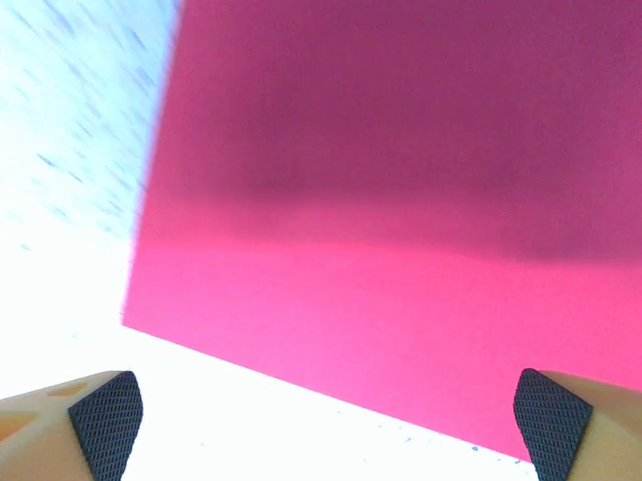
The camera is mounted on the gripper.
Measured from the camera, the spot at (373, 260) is 13.2 centimetres away.
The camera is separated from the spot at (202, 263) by 13.8 centimetres.
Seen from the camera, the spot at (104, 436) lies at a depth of 7.9 centimetres.
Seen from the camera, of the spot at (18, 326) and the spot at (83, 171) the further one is the spot at (18, 326).
